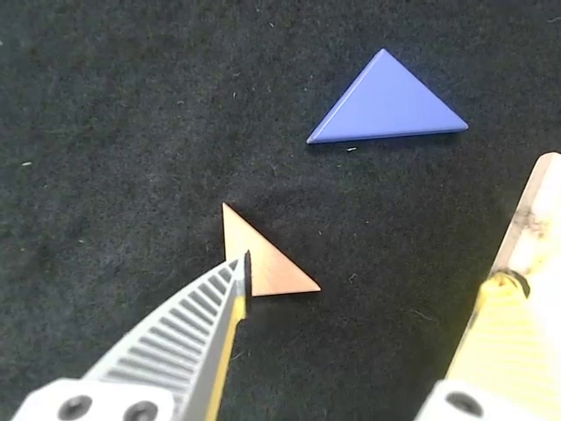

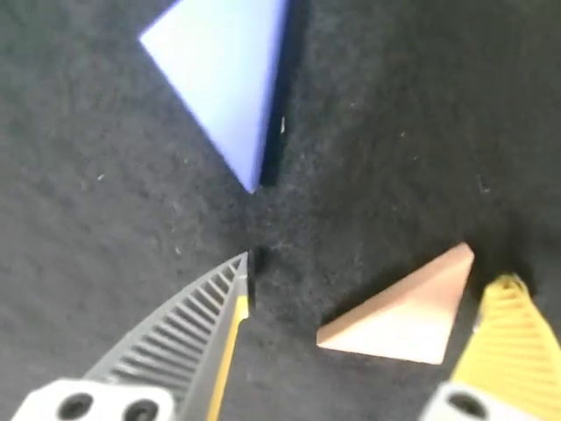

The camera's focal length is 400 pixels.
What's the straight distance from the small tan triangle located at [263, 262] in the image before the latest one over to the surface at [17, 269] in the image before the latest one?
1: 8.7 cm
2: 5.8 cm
1
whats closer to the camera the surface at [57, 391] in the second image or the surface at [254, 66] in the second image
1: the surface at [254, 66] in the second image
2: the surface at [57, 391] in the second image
2
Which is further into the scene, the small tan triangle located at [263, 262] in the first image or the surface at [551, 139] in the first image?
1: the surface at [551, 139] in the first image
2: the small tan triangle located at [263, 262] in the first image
1
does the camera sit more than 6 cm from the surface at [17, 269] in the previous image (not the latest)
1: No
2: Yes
2
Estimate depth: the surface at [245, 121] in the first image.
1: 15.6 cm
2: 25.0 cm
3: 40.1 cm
1
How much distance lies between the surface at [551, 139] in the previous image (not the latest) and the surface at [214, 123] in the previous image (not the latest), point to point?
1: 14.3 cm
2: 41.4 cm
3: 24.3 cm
1
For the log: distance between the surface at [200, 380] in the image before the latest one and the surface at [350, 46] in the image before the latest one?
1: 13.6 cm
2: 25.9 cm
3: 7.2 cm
1
